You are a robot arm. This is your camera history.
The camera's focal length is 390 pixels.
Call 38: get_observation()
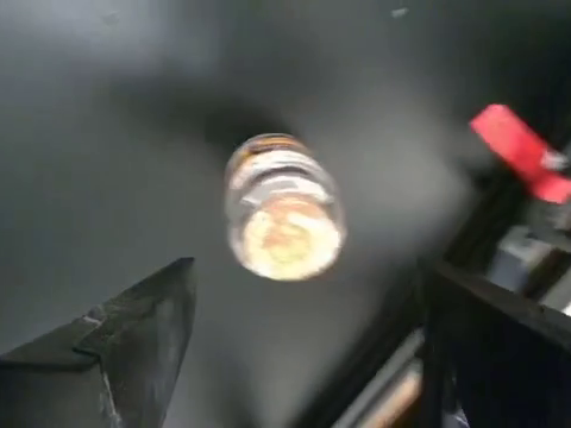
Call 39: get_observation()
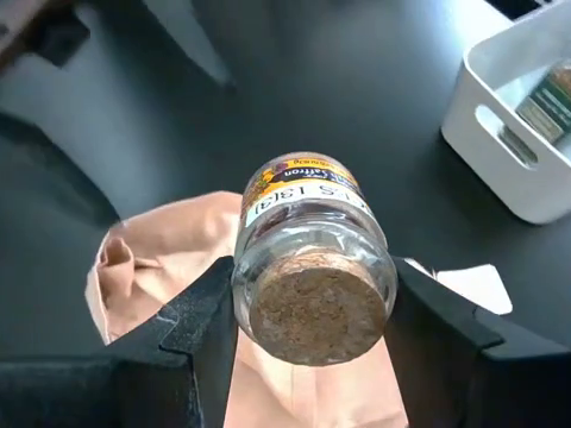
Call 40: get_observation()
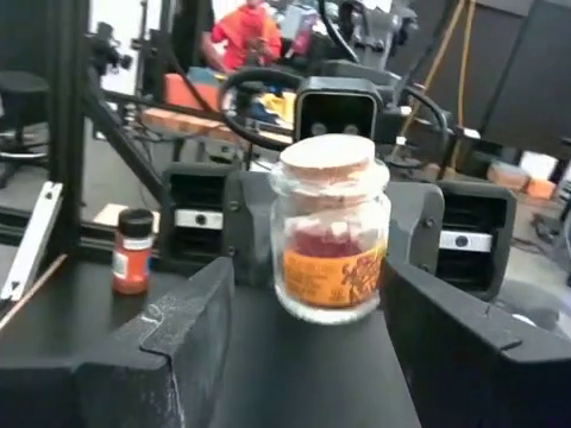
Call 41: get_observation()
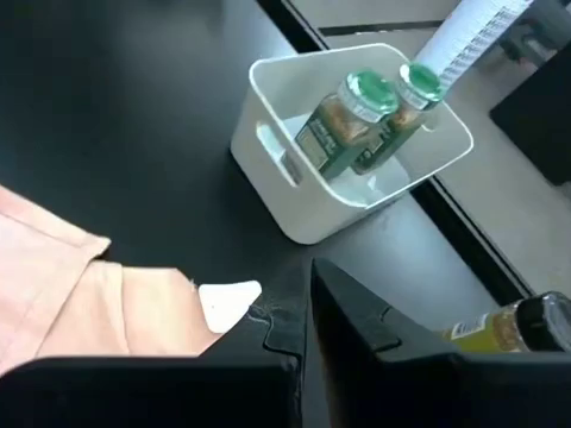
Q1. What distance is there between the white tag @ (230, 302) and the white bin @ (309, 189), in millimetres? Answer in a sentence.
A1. I'd say 97 mm.

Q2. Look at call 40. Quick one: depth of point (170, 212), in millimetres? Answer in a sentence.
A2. Its depth is about 213 mm.

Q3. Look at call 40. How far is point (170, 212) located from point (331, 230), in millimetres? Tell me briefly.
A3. Around 124 mm.

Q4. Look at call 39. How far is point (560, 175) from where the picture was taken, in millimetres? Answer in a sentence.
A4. The depth is 249 mm.

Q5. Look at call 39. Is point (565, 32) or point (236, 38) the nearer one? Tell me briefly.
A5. Point (565, 32).

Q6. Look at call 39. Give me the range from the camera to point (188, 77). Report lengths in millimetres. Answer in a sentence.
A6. It's about 392 mm away.

